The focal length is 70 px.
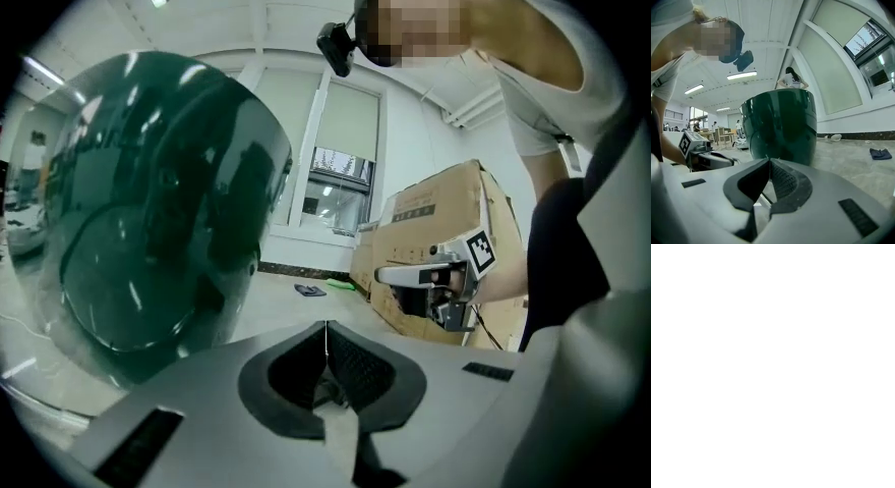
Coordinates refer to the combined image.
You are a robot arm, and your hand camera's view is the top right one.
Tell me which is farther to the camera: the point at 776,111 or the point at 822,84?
the point at 822,84

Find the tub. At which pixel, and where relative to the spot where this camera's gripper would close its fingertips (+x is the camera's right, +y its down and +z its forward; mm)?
(780, 124), offset (48, -44, 225)

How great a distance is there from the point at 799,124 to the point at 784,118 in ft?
0.263

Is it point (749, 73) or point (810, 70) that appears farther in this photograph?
point (749, 73)

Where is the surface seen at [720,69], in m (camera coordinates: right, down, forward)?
(-2.046, -2.094, 2.058)

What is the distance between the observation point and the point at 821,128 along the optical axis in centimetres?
136.5

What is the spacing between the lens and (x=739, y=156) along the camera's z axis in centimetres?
101.9

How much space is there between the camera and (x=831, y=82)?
1.031 meters

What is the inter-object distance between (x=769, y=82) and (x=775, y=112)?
375.8 cm

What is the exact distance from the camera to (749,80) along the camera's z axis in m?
3.270

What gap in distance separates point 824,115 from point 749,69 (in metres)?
3.168

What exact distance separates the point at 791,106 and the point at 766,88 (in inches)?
175.66

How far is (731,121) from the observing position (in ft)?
17.207

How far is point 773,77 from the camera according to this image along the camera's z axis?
3.412 metres

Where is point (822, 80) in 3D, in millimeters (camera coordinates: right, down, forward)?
(1044, -867, 1223)

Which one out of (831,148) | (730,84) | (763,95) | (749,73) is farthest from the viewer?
(730,84)

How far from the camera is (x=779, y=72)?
9.272 ft

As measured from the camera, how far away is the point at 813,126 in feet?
1.204
